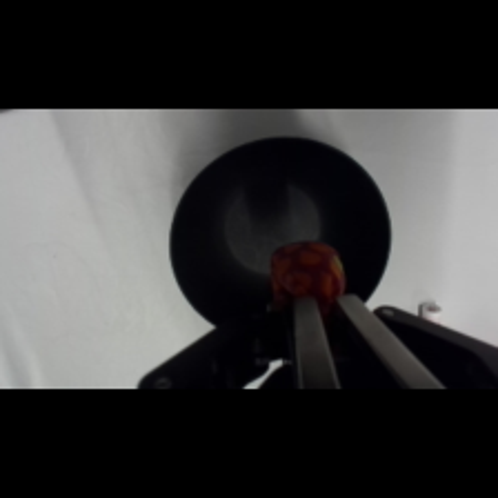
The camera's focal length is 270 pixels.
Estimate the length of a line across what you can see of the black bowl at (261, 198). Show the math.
True size ≈ 16.5 cm
Edges: (171, 242), (384, 209)
Size in pixels = √((384 - 171)² + (242 - 209)²) = 216 px
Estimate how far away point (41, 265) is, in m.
0.280
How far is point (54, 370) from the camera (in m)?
0.327
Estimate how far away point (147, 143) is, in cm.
24.1
